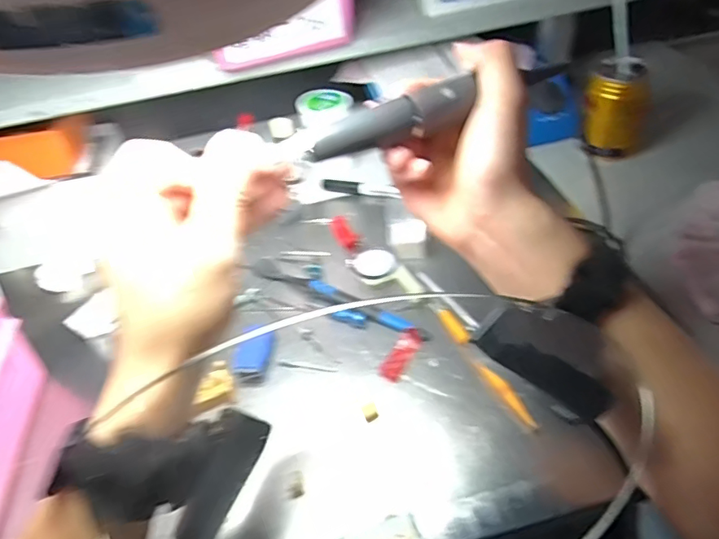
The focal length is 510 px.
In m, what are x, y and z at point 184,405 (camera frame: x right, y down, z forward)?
(-0.082, 0.064, 0.242)

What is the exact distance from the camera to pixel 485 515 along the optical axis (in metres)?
0.310

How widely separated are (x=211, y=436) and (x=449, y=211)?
18.0 cm

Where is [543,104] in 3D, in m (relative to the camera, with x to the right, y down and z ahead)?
(0.211, -0.189, 0.579)

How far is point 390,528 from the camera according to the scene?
12.01 inches

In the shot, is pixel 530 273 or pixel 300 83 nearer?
pixel 530 273

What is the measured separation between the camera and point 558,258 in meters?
0.271

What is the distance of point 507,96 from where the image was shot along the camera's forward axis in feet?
0.907

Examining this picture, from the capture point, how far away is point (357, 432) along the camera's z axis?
358 mm

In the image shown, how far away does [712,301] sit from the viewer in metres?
0.397

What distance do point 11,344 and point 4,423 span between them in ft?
0.187

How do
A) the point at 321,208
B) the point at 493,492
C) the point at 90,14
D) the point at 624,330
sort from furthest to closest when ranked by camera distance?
the point at 321,208 → the point at 493,492 → the point at 624,330 → the point at 90,14

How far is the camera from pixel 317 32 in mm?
499

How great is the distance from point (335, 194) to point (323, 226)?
74 mm

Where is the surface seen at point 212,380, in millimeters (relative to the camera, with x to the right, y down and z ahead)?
(-108, 82, 380)

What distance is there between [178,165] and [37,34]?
4.39 inches

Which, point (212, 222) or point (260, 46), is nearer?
point (212, 222)

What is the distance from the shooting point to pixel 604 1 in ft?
1.519

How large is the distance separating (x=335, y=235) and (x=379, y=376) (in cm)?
17.9

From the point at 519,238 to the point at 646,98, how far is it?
0.350 meters

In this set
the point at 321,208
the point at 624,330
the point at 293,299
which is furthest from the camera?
the point at 321,208

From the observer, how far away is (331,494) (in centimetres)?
32.9

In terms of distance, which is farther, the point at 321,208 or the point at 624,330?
the point at 321,208
